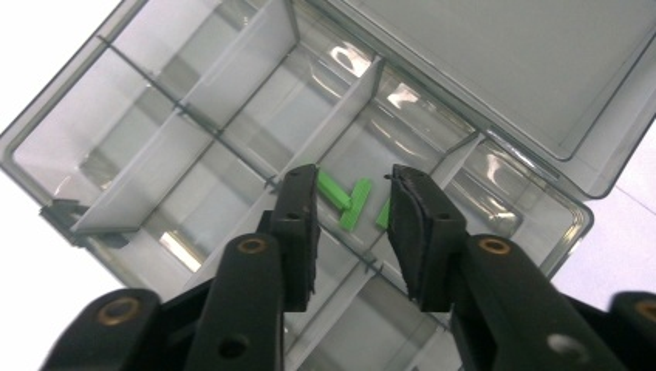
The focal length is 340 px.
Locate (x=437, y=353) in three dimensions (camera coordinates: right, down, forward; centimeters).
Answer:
(5.1, 7.8, 15.5)

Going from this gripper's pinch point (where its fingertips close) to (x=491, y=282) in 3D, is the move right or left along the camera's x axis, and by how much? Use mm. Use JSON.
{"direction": "right", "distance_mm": 20}

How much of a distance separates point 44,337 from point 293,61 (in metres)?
0.19

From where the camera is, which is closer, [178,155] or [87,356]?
[87,356]

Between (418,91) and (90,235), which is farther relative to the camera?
(418,91)

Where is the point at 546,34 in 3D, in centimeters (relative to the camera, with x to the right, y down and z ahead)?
(10.9, -7.5, 16.6)

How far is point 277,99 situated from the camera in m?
0.17

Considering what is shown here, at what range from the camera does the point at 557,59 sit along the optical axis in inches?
6.47

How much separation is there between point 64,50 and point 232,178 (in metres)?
0.12

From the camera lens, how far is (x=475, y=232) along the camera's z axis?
0.16 m

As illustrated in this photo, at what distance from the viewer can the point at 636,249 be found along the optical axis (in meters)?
0.15

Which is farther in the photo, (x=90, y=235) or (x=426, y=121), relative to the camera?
(x=426, y=121)

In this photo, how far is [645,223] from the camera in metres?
0.16

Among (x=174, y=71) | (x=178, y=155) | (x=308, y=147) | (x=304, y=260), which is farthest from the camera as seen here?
(x=174, y=71)

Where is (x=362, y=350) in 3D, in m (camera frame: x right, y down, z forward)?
(0.017, 0.077, 0.157)

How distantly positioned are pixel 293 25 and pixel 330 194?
0.08 metres

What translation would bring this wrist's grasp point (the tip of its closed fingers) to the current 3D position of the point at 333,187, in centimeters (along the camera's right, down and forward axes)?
(-0.6, -0.5, 4.2)

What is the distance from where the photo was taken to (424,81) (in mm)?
125

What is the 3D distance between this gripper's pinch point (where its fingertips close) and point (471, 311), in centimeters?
5.3

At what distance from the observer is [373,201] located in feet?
0.53

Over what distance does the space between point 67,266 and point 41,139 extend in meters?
0.07

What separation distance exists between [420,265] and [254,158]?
0.367 ft

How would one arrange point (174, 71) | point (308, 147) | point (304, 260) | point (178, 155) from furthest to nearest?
1. point (174, 71)
2. point (178, 155)
3. point (308, 147)
4. point (304, 260)

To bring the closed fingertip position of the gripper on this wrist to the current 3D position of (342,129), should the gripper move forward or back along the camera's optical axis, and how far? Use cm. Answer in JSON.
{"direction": "forward", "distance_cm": 4.7}

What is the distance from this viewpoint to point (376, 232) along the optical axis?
0.16 meters

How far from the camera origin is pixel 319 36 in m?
0.17
